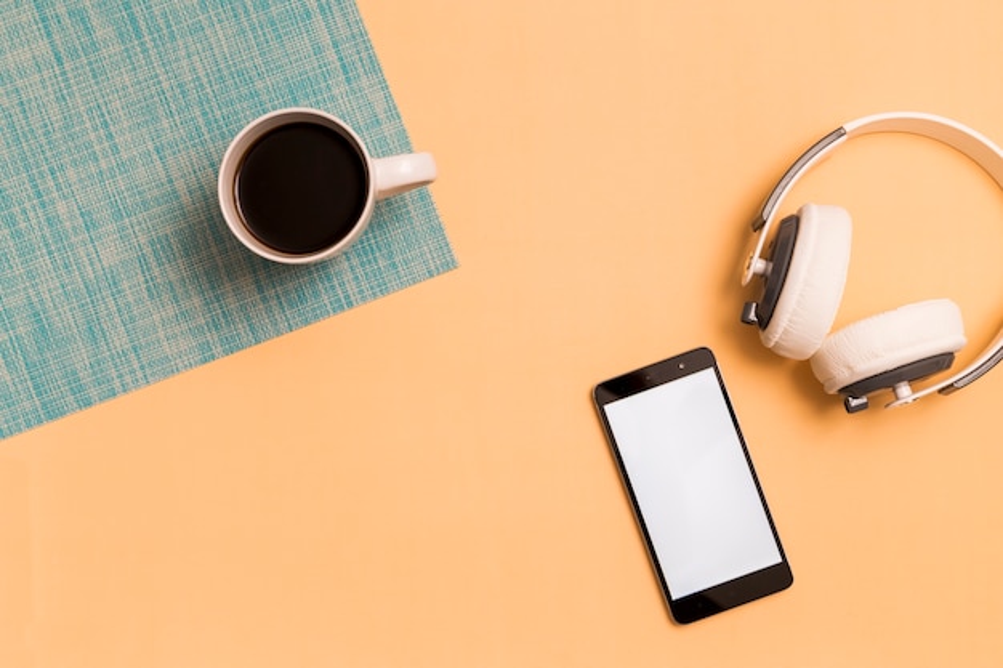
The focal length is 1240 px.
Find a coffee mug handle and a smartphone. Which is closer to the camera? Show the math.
Coffee mug handle: pixel (402, 173), depth: about 63.7 cm
Smartphone: pixel (692, 486), depth: about 74.5 cm
Depths: 63.7 < 74.5
Closer to the camera: coffee mug handle
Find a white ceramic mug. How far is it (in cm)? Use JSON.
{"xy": [308, 185], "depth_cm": 66.1}
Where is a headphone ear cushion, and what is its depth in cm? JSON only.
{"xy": [888, 343], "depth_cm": 68.0}
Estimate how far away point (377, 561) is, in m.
0.738
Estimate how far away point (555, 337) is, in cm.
74.1
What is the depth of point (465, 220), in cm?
73.6
